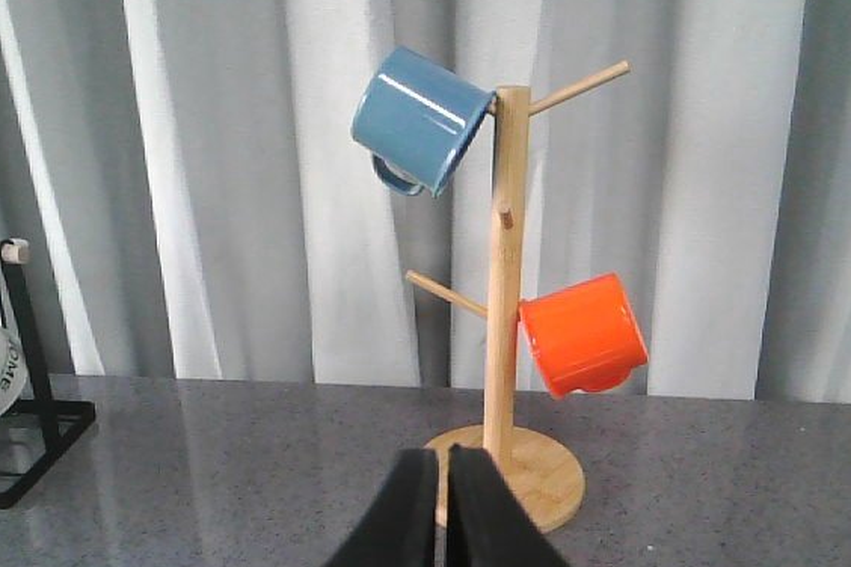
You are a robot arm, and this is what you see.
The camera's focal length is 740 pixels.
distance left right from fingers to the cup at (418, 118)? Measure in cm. Left: 1.8 cm
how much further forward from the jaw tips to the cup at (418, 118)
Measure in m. Roughly 0.358 m
